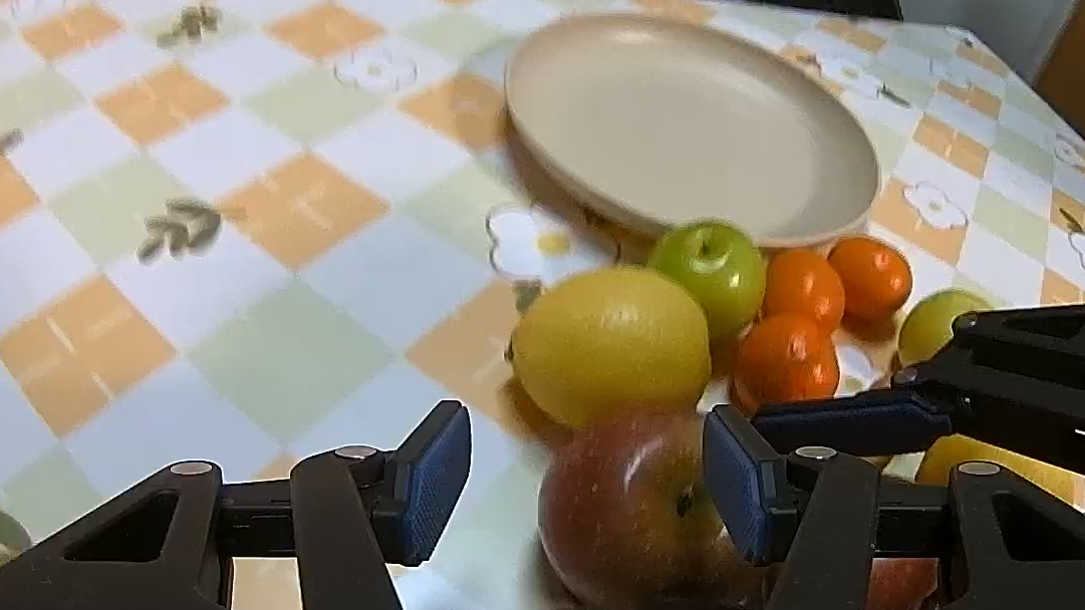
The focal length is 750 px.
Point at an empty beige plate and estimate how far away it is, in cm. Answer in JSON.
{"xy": [688, 122], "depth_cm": 39.7}
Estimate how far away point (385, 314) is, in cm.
26.9
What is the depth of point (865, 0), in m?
1.205
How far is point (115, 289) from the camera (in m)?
0.245
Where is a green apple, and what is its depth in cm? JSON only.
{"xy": [709, 267], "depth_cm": 26.2}
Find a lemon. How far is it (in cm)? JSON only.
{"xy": [614, 342], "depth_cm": 21.9}
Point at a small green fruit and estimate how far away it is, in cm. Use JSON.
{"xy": [934, 321], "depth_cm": 27.9}
